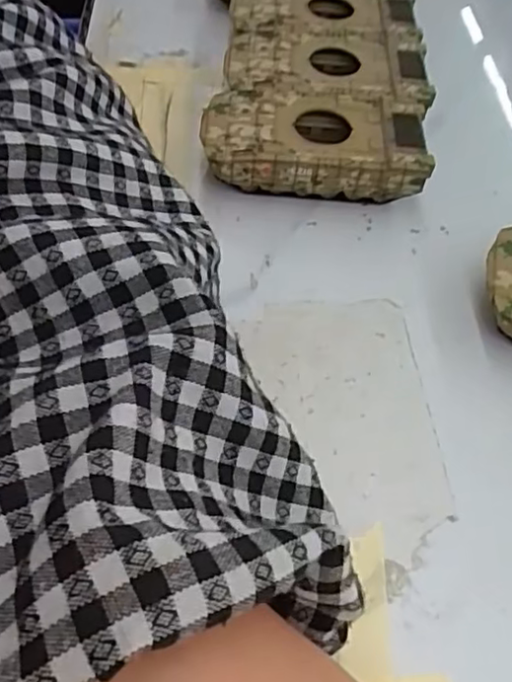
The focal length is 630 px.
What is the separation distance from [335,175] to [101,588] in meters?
0.209

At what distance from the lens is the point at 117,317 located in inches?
5.89

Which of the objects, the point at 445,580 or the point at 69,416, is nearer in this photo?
the point at 69,416

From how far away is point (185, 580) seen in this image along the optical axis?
100 mm

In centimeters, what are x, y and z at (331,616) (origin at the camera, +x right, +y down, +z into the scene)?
(1.7, 6.2, 14.3)

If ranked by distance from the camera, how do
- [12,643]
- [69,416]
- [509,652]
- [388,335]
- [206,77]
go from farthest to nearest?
[206,77], [388,335], [509,652], [69,416], [12,643]

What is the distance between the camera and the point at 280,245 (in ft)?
0.876

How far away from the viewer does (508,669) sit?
184mm

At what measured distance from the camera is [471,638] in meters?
0.188

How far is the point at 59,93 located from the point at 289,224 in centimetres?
10.9

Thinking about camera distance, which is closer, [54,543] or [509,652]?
[54,543]

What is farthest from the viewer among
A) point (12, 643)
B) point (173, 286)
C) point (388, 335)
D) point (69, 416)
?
point (388, 335)

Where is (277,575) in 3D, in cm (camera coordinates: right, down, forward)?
(0.4, 4.1, 11.1)

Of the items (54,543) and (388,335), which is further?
(388,335)

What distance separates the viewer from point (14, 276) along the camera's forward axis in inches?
5.94

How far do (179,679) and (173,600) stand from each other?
0.018 meters

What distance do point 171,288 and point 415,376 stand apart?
0.122m

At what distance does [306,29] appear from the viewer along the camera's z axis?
317 mm

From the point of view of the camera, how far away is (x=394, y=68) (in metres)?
0.302

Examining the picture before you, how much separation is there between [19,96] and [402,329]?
0.514 feet

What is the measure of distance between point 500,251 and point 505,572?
11.9 centimetres

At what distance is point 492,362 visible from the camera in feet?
0.797

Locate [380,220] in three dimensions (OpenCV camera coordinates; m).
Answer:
(0.055, -0.053, 0.280)
